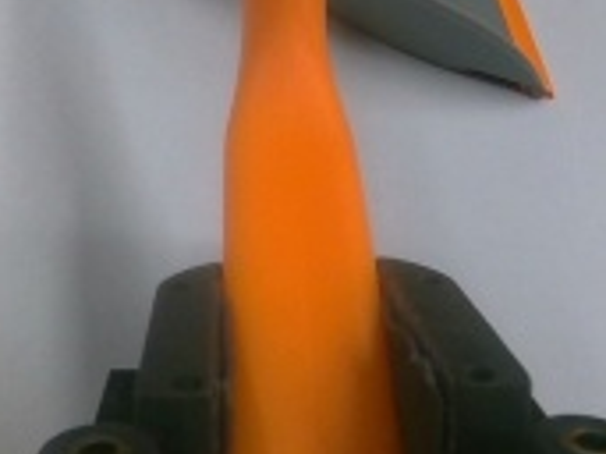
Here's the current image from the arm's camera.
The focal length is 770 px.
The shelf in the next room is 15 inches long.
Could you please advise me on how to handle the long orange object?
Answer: Hold it firmly around its wider part so that it doesn't twist or slip.
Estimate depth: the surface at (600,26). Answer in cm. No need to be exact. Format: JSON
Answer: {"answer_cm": 33}
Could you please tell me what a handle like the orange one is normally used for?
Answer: Gripping and controlling a tool.
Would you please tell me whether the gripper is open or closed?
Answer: Closed around the orange handle.
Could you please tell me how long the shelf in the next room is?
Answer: The shelf in the next room is 15 inches long.
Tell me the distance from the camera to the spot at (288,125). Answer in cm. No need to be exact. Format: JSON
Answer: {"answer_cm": 10}
